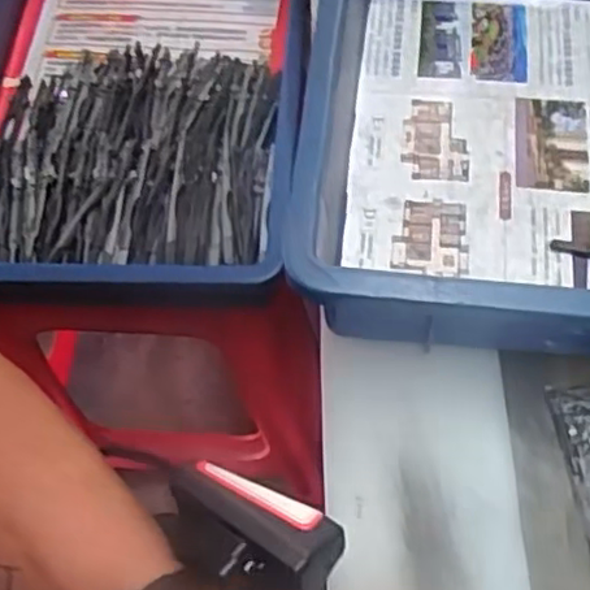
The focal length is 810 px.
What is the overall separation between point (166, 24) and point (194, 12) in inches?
1.11

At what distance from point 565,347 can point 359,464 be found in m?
0.124

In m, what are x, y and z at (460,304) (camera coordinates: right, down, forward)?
(0.073, 0.004, 0.349)

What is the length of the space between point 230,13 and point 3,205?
292 millimetres

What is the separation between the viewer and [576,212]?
0.449 meters

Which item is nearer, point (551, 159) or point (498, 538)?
point (498, 538)

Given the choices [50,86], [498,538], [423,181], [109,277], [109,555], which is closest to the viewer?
[109,555]

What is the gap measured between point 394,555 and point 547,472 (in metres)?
0.088

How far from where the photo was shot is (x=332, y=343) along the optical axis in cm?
42.1

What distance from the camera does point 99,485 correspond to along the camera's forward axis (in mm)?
337

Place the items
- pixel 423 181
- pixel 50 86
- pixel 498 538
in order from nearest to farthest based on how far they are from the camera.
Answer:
pixel 498 538 → pixel 423 181 → pixel 50 86

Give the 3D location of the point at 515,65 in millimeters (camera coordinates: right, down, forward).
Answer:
(138, -143, 506)

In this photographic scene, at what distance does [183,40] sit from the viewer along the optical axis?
77.5cm

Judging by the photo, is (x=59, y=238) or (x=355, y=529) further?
(x=59, y=238)

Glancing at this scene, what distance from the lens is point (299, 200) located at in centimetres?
38.4

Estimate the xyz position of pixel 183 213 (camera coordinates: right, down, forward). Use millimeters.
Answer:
(-81, -59, 622)

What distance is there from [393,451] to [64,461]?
0.501ft

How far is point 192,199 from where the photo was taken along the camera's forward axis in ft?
2.045

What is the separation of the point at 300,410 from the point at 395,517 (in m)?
0.333

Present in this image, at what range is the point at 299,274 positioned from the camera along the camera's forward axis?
35.7 centimetres

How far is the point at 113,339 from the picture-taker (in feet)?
3.857

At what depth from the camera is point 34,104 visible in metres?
0.765

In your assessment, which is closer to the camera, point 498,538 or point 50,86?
point 498,538
